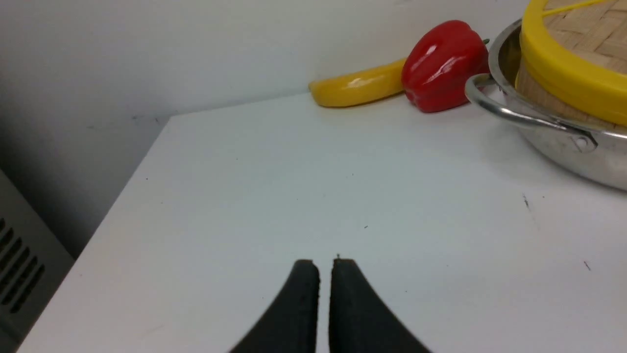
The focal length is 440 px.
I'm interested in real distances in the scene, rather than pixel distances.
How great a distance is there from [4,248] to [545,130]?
23.71 inches

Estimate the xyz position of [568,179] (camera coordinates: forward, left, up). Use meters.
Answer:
(0.345, -0.196, 0.002)

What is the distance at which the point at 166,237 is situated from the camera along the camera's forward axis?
0.392 m

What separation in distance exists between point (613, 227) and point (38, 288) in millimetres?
643

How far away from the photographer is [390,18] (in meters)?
0.512

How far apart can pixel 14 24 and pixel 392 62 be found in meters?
0.455

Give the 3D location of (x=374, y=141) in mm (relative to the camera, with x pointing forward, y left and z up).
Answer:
(445, -59, 40)

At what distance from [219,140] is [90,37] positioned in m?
0.203

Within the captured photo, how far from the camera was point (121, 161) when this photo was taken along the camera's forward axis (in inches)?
25.86

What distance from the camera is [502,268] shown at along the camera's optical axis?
29.0 centimetres

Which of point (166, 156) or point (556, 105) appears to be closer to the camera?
point (556, 105)

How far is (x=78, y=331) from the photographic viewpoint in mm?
326

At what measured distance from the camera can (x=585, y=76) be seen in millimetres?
287

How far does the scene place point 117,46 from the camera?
0.543 meters

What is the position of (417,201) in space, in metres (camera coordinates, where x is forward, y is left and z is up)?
(0.361, -0.083, -0.016)

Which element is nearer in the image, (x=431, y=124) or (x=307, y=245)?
(x=307, y=245)

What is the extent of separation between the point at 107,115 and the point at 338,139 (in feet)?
1.122

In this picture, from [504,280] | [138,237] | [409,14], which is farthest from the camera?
[409,14]

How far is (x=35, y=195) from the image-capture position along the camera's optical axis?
706 millimetres

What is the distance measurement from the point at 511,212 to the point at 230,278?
8.51 inches

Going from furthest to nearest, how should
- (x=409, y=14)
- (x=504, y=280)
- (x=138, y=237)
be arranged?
1. (x=409, y=14)
2. (x=138, y=237)
3. (x=504, y=280)

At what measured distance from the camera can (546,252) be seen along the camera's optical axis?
292 mm
